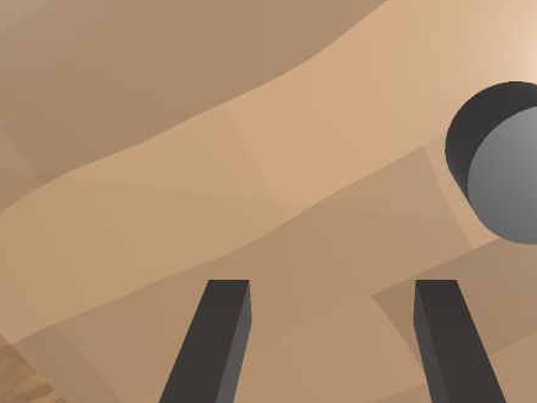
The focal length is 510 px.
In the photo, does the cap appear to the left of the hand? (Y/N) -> N
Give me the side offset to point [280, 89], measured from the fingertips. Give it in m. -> left: 0.015
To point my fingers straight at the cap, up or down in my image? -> up
